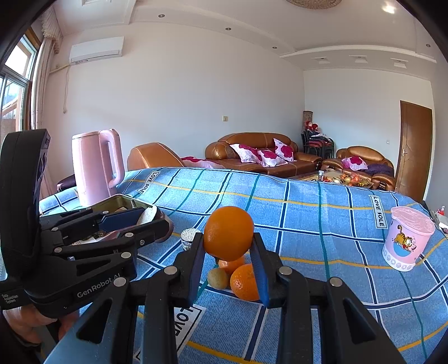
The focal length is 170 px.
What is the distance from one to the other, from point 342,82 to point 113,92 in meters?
4.620

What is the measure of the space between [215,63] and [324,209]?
117.54 inches

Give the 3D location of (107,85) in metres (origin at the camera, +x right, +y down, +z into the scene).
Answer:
(-1.589, -1.438, 1.533)

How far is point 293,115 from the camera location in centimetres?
363.6

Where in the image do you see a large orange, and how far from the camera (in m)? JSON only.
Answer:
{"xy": [229, 233], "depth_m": 0.105}

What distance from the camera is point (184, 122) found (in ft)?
7.759

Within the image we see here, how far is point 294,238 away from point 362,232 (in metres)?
0.158

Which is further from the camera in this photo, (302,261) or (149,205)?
(149,205)

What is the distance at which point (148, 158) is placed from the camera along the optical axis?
1.198 meters

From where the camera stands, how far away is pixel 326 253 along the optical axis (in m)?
0.226

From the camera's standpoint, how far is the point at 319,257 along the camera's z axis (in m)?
0.222

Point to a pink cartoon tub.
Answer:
[409,238]

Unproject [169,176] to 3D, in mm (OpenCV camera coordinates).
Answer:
(-166, -49, 487)

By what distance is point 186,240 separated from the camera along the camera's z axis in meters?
0.240

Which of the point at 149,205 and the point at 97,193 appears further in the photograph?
the point at 97,193

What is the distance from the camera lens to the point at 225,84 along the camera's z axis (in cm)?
251.0

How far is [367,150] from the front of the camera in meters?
2.572

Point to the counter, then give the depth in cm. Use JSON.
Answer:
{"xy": [308, 223], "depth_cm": 30.7}

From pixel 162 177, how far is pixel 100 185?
0.637 ft

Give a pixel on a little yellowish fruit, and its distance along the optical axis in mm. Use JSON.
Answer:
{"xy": [218, 278], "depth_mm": 182}

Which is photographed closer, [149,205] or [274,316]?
[274,316]
